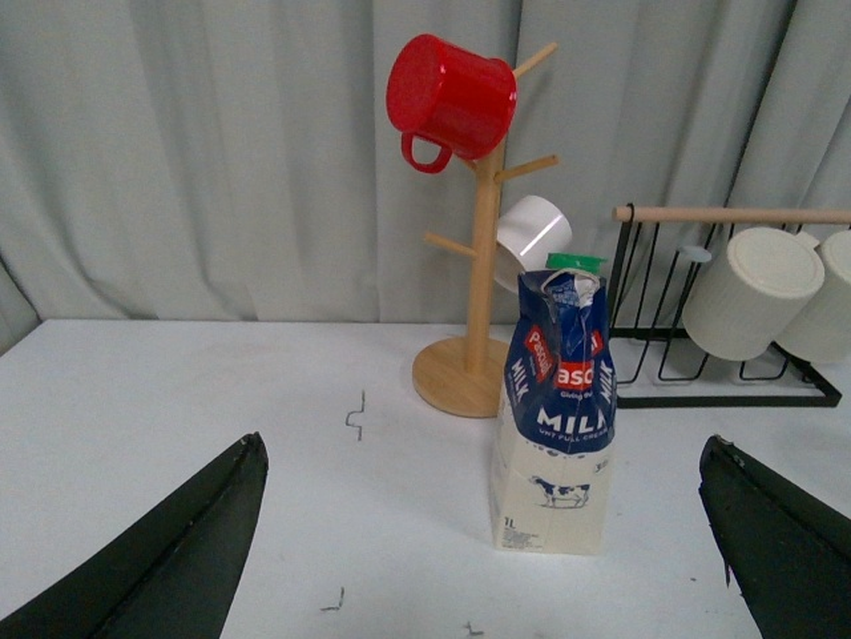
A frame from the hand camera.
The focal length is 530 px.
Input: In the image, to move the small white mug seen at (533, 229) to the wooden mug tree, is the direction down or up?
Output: down
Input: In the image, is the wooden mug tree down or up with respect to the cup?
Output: down
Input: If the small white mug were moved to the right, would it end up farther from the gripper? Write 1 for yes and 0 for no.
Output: 1
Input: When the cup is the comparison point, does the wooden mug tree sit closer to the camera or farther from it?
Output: farther
